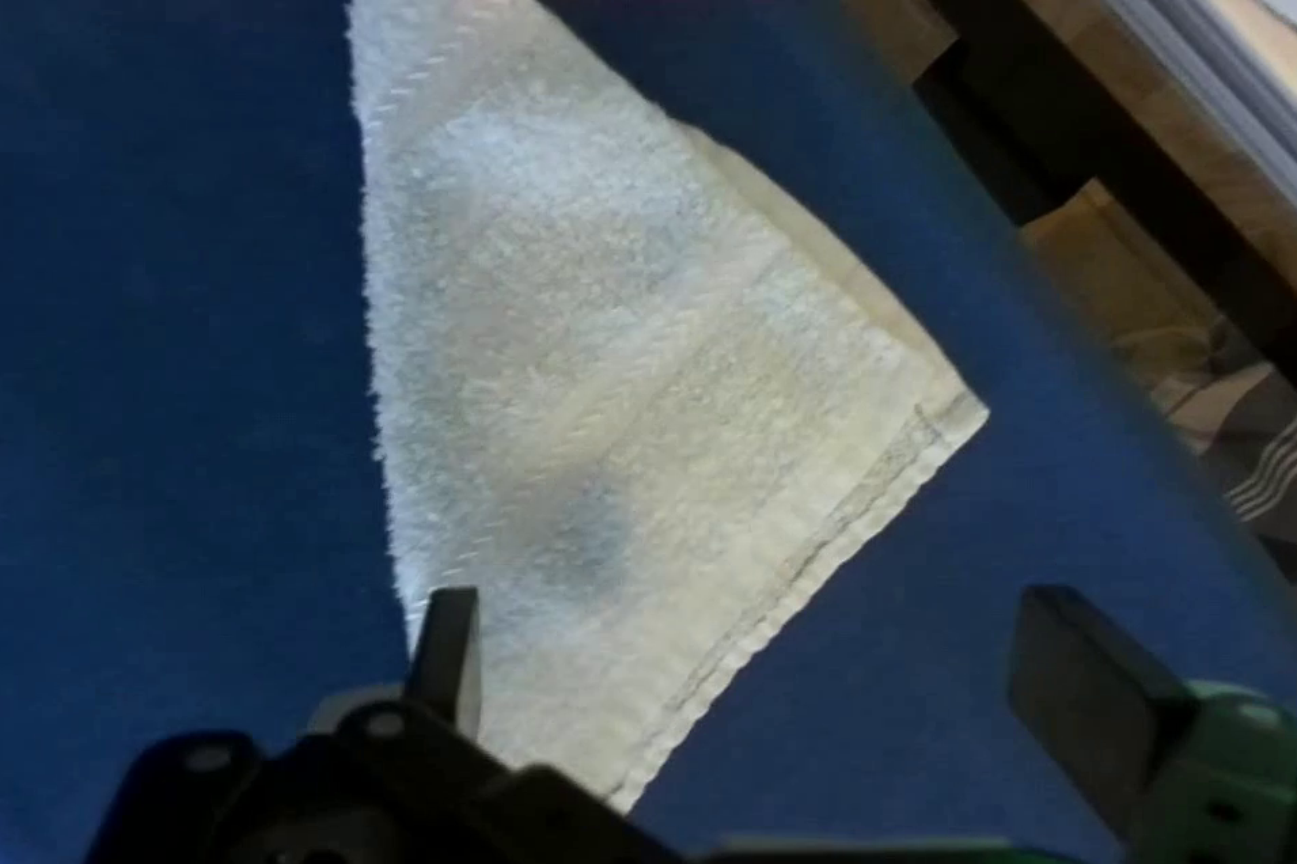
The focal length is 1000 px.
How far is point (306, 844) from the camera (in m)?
0.11
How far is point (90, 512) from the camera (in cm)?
26.8
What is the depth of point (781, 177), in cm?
27.8
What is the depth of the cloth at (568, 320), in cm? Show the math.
Actual size ≈ 13.6 cm
Edge pixels: (389, 515), (724, 151)
Size in pixels = √((724 - 389)² + (515 - 151)²) = 495 px
Distance = focal length · actual size / size in pixels = 1000 · 13.6 / 495 = 27.5 cm
